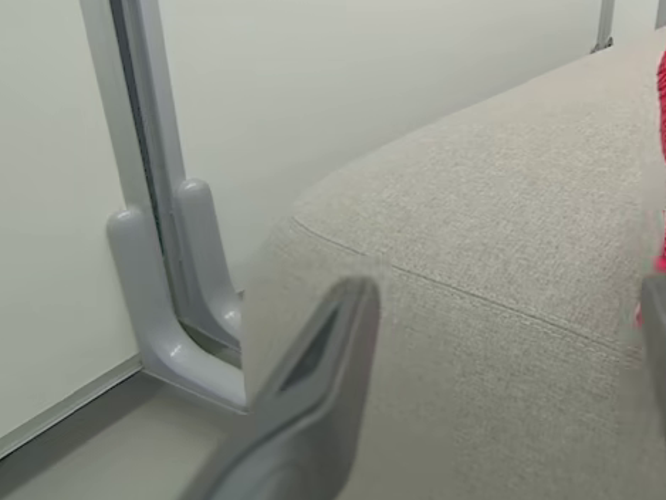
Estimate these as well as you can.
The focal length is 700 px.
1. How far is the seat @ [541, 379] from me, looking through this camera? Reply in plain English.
The z-distance from the camera to the seat @ [541, 379] is 0.356 m.
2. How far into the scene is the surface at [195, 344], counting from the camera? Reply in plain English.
In this image, the depth of the surface at [195, 344] is roughly 0.829 m.
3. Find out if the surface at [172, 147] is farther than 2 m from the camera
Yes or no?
No.
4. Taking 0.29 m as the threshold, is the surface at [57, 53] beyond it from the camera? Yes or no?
Yes.
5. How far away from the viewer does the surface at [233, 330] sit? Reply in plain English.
The z-distance from the camera to the surface at [233, 330] is 0.857 m.
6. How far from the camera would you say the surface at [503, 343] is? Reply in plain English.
In camera coordinates, the surface at [503, 343] has a depth of 0.373 m.
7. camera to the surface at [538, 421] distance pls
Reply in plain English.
Along the camera's viewing axis, the surface at [538, 421] is 0.357 m out.
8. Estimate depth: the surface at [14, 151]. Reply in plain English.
Looking through the camera, the surface at [14, 151] is about 0.660 m away.
